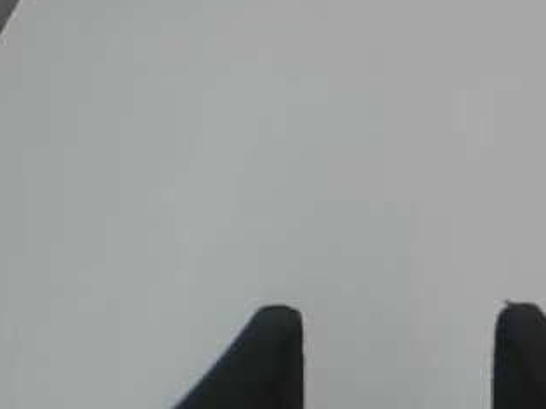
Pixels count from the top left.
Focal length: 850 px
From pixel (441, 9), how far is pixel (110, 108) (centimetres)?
19.7 cm.

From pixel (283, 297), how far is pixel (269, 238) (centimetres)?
3.4 cm.

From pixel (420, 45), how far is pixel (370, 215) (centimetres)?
11.8 cm.

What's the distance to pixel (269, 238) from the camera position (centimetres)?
41.8 cm.

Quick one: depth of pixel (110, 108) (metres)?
0.486 m.

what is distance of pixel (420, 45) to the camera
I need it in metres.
0.474 m.

